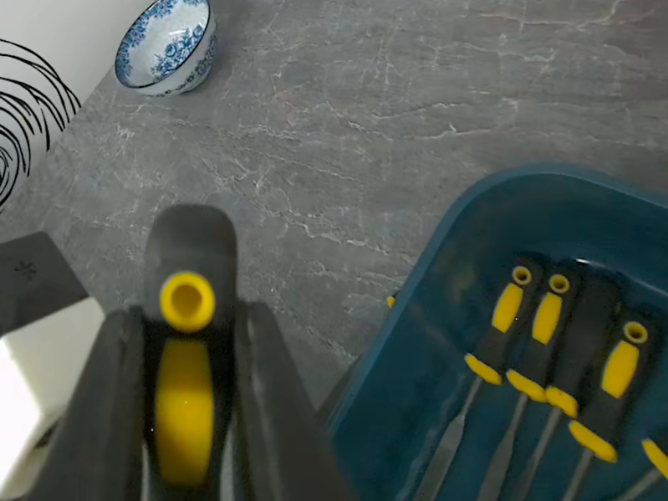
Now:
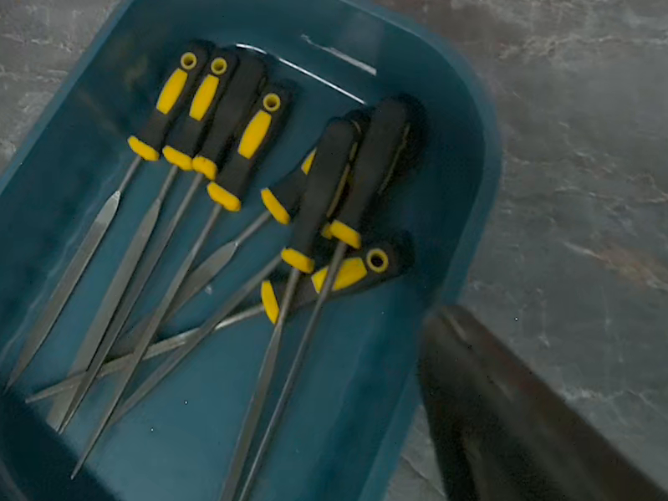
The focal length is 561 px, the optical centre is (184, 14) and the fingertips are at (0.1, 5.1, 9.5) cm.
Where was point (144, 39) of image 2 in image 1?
[468, 251]
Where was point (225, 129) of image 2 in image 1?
[579, 358]
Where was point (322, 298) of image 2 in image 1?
out of view
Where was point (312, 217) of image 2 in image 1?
out of view
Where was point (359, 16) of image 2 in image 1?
out of view
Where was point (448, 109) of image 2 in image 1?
out of view
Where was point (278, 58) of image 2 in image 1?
[632, 278]
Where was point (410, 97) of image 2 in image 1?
out of view
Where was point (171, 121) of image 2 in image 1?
[511, 341]
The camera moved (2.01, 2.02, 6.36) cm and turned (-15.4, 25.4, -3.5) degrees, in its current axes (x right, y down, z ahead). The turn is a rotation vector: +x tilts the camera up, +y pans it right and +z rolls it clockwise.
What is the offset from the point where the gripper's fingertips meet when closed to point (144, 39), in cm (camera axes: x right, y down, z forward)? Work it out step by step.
In image 1: (468, 251)
Lens distortion: small, but non-square pixels can throw off triangulation
Estimated depth ≈ 27.6 cm
Right of the camera = (x − centre x) × depth / focal length = (144 − 184) × 27.6 / 561 = -2.0 cm
Down from the camera = (y − centre y) × depth / focal length = (39 − 14) × 27.6 / 561 = 1.2 cm
From the fingertips = (right, down, depth) − fingertips = (-2.0, 1.2, 27.6) − (0.1, 5.1, 9.5) = (-2.1, -3.9, 18.1) cm
Would closing now pinch that exact spot? no
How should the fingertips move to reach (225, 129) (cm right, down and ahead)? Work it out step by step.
In image 1: (579, 358)
Lens distortion: small, but non-square pixels can throw off triangulation
Estimated depth ≈ 27.4 cm
Right of the camera ≈ 2.0 cm
Down from the camera ≈ 5.2 cm
From the fingertips = (right, down, depth) − fingertips = (2.0, 5.2, 27.4) − (0.1, 5.1, 9.5) = (1.9, 0.1, 17.9) cm
Would closing now pinch that exact spot? no
